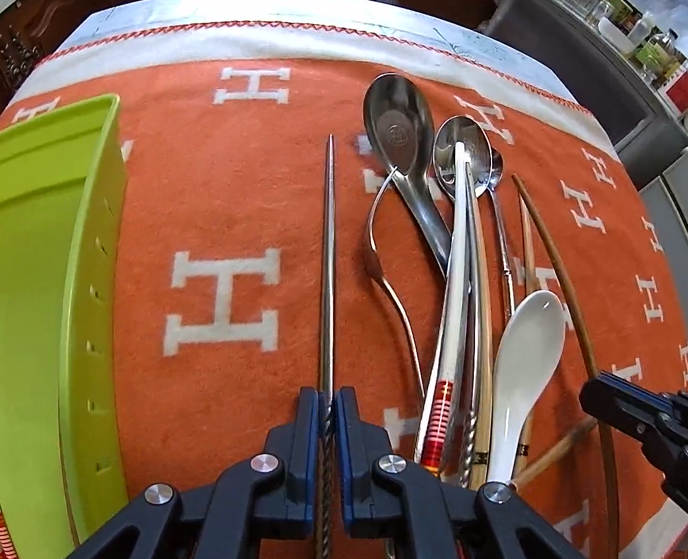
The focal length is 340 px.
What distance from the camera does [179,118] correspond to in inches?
6.56

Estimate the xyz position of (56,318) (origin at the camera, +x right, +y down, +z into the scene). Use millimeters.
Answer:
(-124, 13, 107)

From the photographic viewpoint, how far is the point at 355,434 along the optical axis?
0.089 metres

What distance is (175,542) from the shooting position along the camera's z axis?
5.3 centimetres

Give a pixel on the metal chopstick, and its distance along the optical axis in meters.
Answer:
(328, 282), 0.144 meters

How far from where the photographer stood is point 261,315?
5.24 inches

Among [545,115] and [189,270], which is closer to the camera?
[189,270]

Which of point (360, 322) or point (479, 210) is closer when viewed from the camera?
point (360, 322)

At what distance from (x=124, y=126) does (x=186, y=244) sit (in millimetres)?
101

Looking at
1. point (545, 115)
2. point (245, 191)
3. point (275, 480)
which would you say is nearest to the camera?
point (275, 480)

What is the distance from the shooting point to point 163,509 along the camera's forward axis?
54mm

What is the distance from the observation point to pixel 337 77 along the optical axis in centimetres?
21.0

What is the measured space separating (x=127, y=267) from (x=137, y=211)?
0.030 meters

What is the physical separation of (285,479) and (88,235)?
9.9 cm

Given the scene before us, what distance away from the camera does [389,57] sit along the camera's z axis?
0.787 feet

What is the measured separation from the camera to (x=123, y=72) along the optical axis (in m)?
0.177

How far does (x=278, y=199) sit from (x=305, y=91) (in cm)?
9.4

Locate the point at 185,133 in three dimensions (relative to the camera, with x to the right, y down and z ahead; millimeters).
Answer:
(-86, -84, 163)
